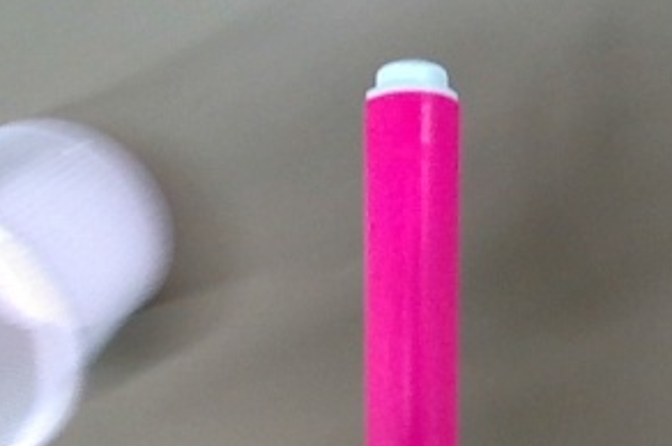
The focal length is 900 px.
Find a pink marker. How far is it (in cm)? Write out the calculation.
Position in the image: (408, 106)
Endpoints: (367, 360), (456, 360)
Apparent size = 456 - 367 = 89 px
True size ~ 1.4 cm
Distance from the camera = focal length * true size / apparent size = 900 * 1.4 / 89 = 14.2 cm
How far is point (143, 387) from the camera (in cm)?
35.9
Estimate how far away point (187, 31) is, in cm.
29.7
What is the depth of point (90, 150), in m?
0.301
